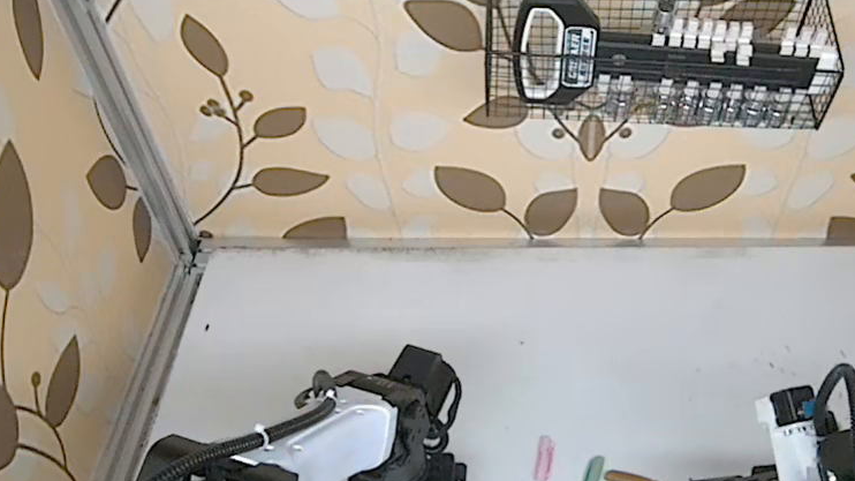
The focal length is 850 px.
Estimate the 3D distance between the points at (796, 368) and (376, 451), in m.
0.623
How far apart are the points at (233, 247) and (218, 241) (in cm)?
3.6
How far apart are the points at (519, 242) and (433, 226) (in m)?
0.128
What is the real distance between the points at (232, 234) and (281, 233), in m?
0.075
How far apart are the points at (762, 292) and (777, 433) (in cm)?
48.1
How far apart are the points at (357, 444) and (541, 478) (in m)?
0.374
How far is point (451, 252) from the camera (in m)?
1.219
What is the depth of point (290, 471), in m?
0.538
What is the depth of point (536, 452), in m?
1.003
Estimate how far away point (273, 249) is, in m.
1.225
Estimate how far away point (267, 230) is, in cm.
125.0
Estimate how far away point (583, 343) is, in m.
1.110
